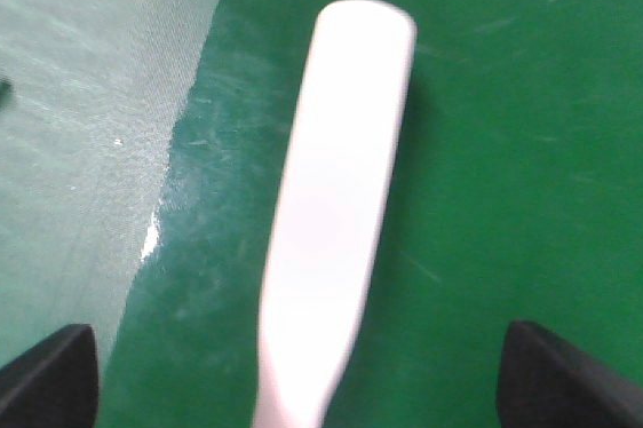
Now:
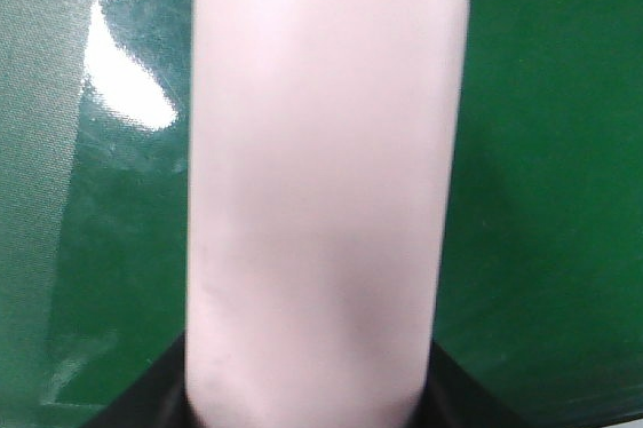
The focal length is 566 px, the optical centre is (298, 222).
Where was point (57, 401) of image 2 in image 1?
out of view
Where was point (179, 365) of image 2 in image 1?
on the gripper
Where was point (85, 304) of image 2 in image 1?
out of view
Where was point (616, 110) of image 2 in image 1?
[629, 333]
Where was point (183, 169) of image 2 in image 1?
[222, 368]
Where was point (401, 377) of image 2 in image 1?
out of view
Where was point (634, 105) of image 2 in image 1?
out of view
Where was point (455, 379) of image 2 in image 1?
on the gripper
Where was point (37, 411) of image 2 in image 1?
out of view
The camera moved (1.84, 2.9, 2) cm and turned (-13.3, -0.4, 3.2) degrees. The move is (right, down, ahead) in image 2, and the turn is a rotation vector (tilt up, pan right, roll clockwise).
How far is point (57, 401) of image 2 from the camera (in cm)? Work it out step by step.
Same point in image 1: out of view, so can't triangulate
Depth by eye ≈ 26.6 cm
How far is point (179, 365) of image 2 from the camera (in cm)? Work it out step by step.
Same point in image 1: it moves with the camera, so can't triangulate
Depth by eye ≈ 10.1 cm
